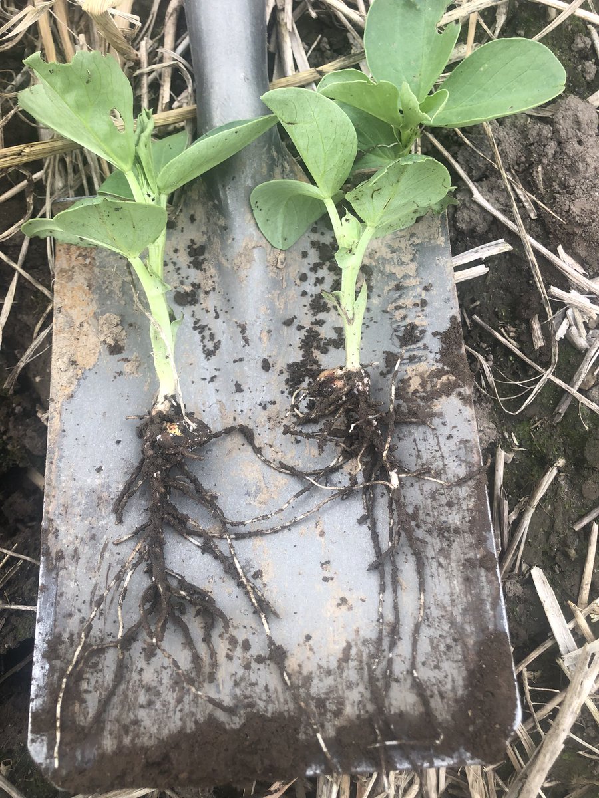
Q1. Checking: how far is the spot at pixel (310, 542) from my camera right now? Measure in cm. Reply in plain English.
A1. 29.0 centimeters, roughly.

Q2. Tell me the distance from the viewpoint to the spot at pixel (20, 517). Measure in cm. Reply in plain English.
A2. Its depth is about 34.4 centimeters.

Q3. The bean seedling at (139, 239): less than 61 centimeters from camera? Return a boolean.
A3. True

